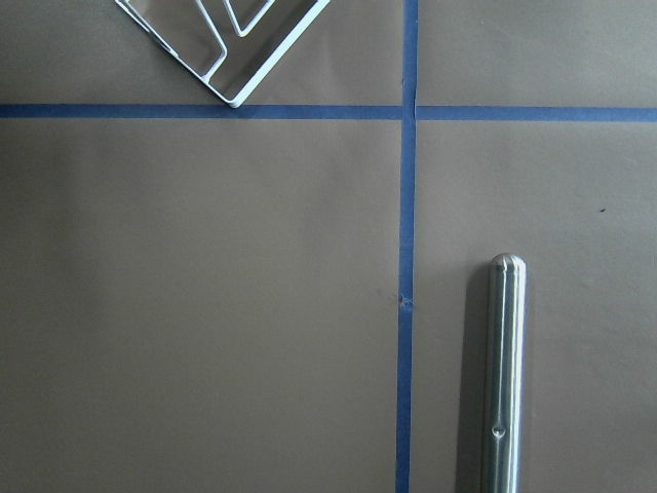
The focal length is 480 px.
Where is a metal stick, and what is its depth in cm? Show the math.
Pixel: (504, 380)
Endpoints: (486, 372), (522, 374)
Size in pixels = √((522 - 486)² + (374 - 372)²) = 36 px
Physical size ≈ 2.4 cm
Distance = focal length × physical size / size in pixels = 480 × 2.4 / 36 = 32.0 cm
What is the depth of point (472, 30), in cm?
33.2
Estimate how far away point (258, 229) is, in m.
0.338
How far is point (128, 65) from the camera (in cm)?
33.7
